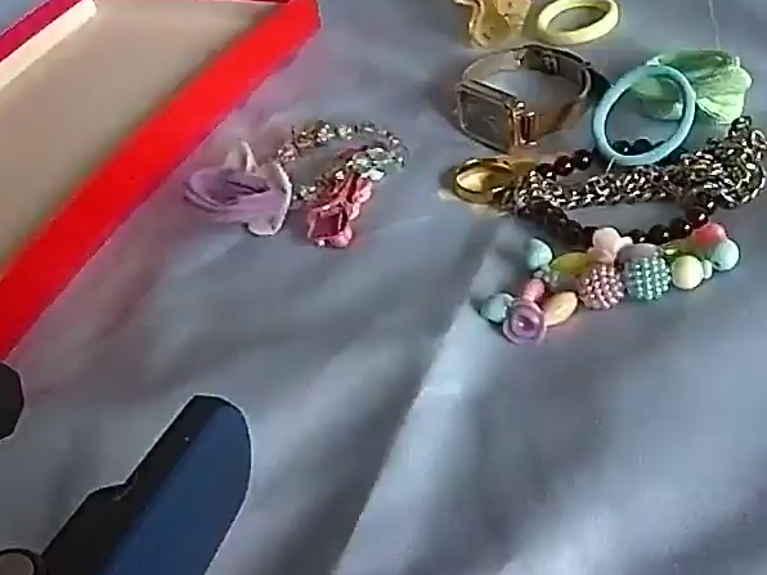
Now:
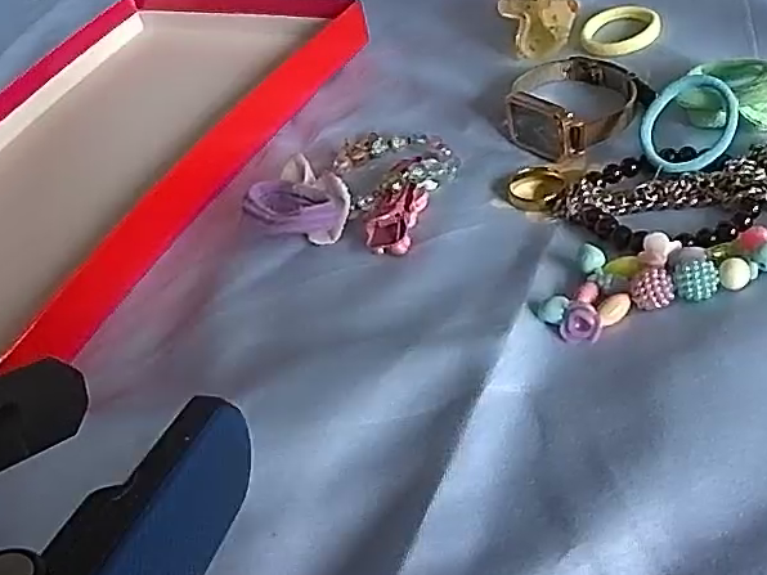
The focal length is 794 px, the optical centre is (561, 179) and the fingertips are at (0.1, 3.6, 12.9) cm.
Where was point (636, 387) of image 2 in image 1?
[582, 391]
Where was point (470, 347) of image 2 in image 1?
[410, 345]
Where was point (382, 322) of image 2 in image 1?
[322, 317]
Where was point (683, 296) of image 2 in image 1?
[632, 295]
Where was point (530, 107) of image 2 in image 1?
[481, 96]
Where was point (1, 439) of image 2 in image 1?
out of view
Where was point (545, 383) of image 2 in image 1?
[485, 386]
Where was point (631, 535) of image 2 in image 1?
[573, 549]
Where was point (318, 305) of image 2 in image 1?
[257, 298]
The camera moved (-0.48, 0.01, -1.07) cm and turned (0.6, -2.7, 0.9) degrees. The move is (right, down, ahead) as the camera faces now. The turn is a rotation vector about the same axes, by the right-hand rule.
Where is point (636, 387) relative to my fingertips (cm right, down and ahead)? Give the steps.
Same point in image 1: (582, 391)
Lens distortion: too large to triangulate
Depth by eye ≈ 20.9 cm
Right of the camera ≈ 2.0 cm
Down from the camera ≈ 5.7 cm
Offset = (right, down, depth) − fingertips = (2.0, 5.7, 20.9) − (0.1, 3.6, 12.9) = (1.9, 2.1, 8.0) cm
If I closed now, would that point be between the fingertips? no
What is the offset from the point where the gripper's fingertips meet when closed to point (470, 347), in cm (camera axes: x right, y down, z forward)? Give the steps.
Same point in image 1: (410, 345)
Lens distortion: too large to triangulate
Depth by eye ≈ 22.8 cm
Right of the camera ≈ -2.7 cm
Down from the camera ≈ 5.0 cm
Offset = (right, down, depth) − fingertips = (-2.7, 5.0, 22.8) − (0.1, 3.6, 12.9) = (-2.8, 1.4, 9.9) cm
If I closed now, would that point be between the fingertips? no
